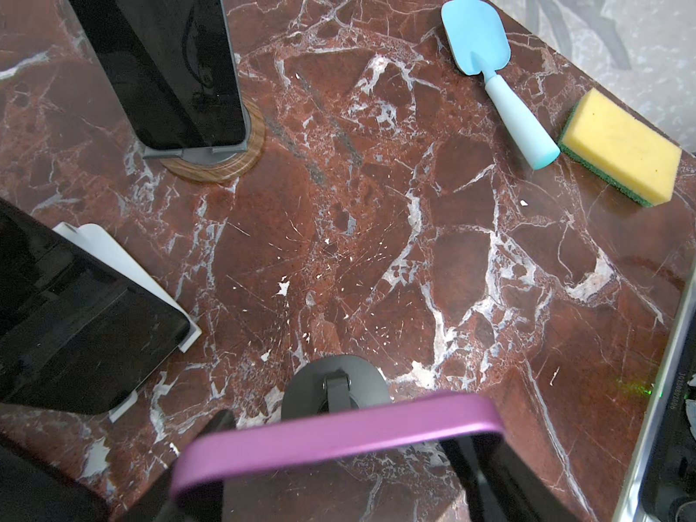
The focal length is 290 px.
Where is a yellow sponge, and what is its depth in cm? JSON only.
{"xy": [605, 138], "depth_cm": 29.8}
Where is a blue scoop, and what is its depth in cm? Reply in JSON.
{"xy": [478, 38], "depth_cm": 31.8}
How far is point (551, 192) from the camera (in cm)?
29.8
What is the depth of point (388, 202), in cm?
26.8
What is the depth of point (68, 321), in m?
0.142
